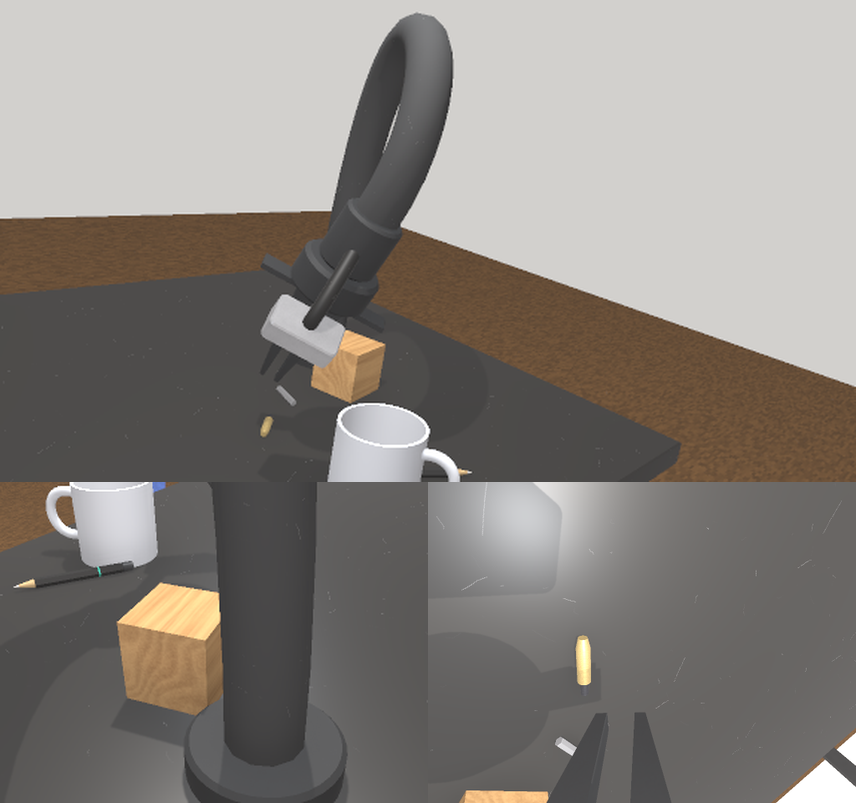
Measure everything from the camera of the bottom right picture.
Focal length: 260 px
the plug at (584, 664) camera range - 6.2 inches
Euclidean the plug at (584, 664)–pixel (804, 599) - 7.5 inches
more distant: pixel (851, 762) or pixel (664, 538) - pixel (851, 762)
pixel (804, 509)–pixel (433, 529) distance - 8.3 inches
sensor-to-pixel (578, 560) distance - 5.3 inches
